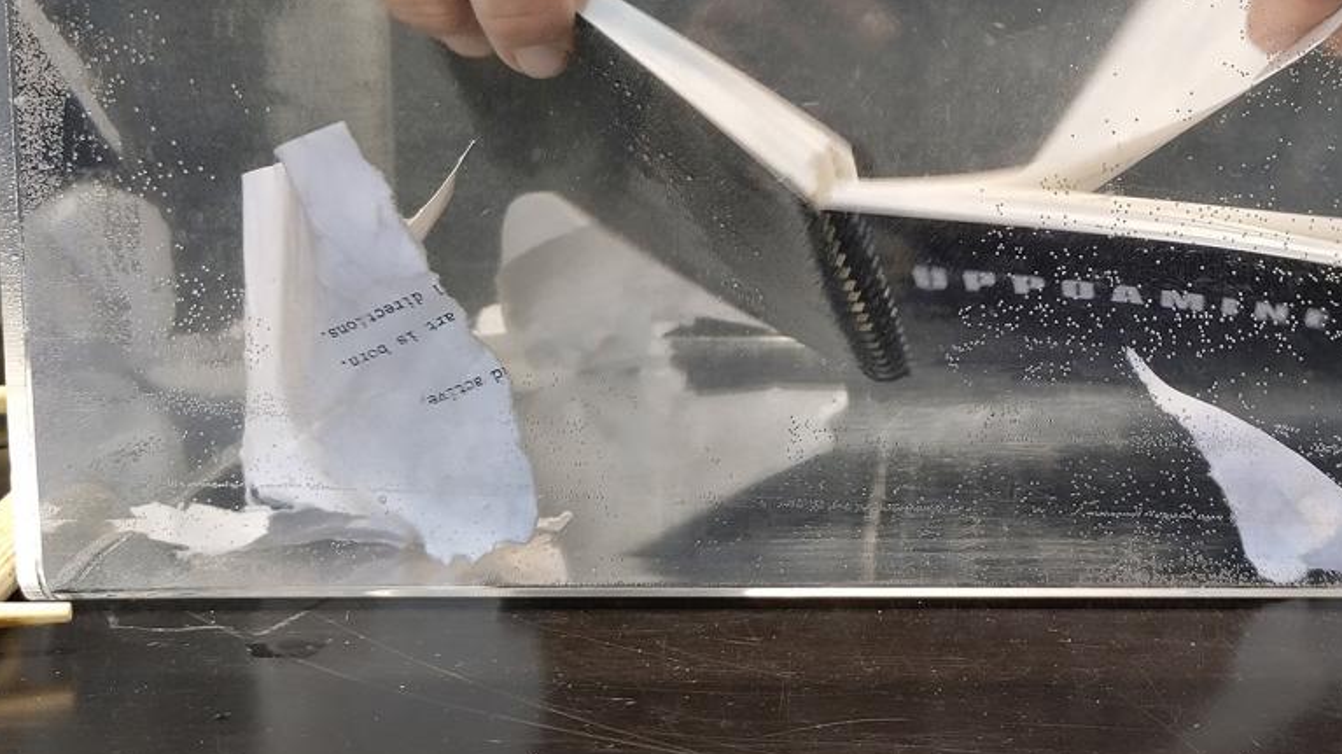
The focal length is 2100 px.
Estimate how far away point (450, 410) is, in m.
0.429
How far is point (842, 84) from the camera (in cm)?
42.6
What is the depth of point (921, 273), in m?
0.434
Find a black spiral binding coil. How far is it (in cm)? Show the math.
Position in the image: (859, 294)
Opposite edges: (830, 214), (893, 380)
Size in the image = √((893 - 830)² + (380 - 214)²) = 178 px
True size ≈ 3.7 cm
Distance = focal length × true size / size in the image = 2100 × 3.7 / 178 = 43.7 cm
